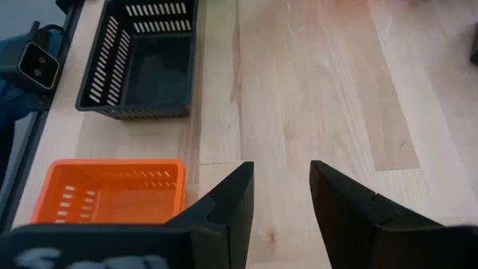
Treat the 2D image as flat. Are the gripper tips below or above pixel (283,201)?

above

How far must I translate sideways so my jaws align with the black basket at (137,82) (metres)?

left by 0.16 metres

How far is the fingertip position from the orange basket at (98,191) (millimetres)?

~227 millimetres

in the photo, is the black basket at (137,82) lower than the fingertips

nope

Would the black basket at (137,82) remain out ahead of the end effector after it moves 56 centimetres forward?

nope

